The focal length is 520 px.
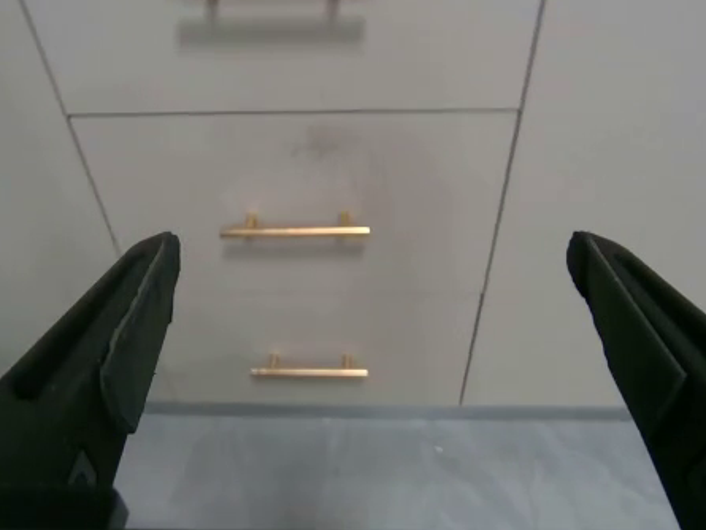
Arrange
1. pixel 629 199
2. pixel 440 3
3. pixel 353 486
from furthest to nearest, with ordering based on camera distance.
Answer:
pixel 353 486, pixel 629 199, pixel 440 3

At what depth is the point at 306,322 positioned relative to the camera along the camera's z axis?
0.659 meters

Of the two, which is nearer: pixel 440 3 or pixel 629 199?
pixel 440 3

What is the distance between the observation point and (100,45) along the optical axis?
0.404m

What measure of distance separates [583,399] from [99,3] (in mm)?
806

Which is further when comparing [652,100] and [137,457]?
[137,457]

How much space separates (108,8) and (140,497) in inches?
25.92

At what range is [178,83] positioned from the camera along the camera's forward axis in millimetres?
430

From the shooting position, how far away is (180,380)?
0.739 metres

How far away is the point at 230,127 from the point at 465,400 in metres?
0.560

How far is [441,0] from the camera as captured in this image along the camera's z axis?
0.396m

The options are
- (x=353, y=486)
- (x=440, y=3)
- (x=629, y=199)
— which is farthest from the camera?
(x=353, y=486)

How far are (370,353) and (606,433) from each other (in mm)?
389

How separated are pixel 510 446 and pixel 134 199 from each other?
2.038 ft

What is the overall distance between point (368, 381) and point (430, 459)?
0.147m

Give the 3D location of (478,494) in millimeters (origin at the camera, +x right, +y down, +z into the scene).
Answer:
(174, 321, 725)

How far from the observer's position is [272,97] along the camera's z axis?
445 millimetres

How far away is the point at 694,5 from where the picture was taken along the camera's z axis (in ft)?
1.322

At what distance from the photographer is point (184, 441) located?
80.4 centimetres

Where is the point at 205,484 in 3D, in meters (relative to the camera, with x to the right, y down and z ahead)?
(-0.218, 0.324, 0.753)

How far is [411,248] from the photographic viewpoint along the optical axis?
0.575 m

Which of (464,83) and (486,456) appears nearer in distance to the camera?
(464,83)

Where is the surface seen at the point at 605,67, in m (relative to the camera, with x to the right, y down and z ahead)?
(0.214, -0.168, 0.438)
